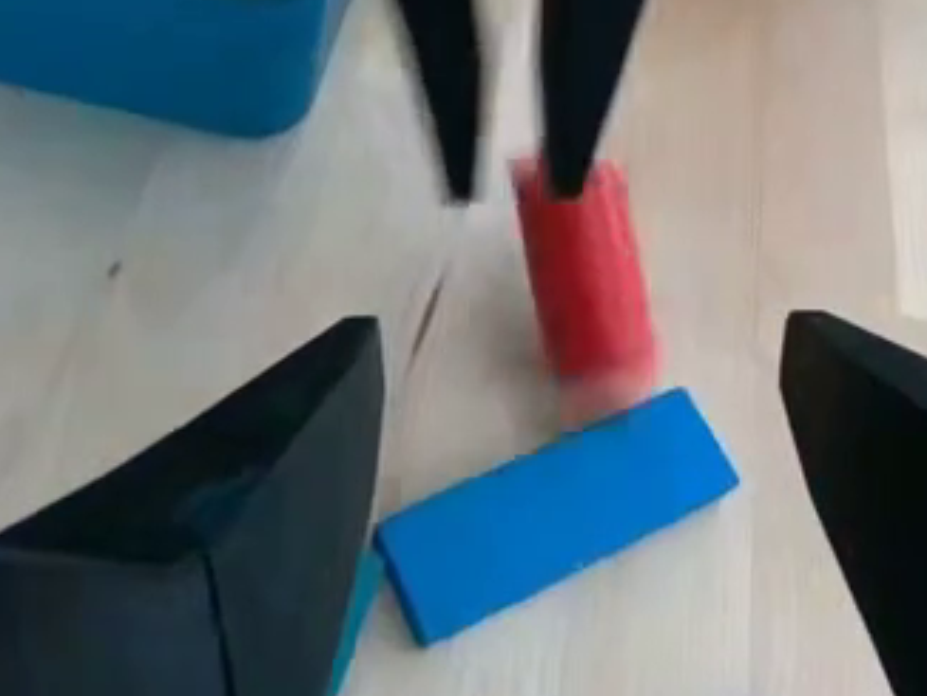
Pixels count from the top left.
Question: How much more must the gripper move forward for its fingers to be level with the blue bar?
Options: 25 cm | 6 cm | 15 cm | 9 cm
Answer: 9 cm

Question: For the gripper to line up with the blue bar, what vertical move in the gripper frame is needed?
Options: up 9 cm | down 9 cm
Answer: down 9 cm

